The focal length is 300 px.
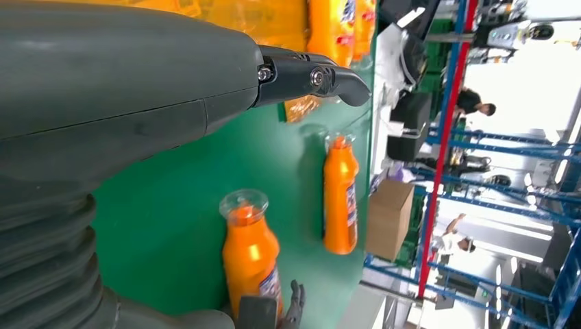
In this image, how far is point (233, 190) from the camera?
40.7cm

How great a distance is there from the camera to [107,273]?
0.278 metres

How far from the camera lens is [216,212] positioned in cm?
38.7
